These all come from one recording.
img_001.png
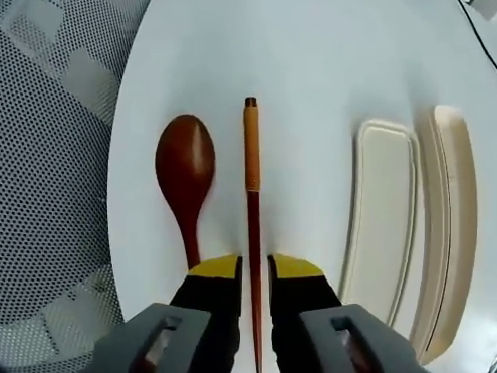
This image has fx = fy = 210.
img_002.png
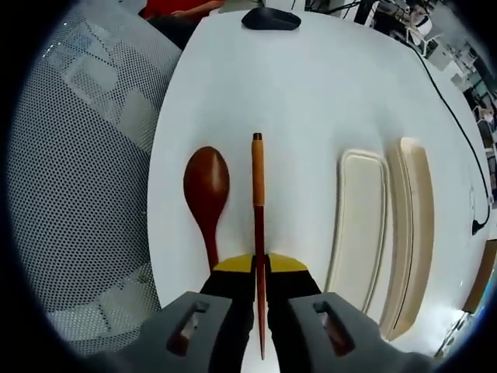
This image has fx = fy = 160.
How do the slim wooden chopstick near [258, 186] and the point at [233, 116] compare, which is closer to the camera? the slim wooden chopstick near [258, 186]
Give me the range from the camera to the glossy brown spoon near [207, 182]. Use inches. 4.8 inches
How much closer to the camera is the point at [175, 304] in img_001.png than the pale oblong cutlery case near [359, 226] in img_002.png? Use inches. 1.9 inches
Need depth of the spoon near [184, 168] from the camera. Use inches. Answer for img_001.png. 4.8 inches
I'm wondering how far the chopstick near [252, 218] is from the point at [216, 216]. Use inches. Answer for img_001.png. 0.9 inches
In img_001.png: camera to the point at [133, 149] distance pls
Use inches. 5.4 inches
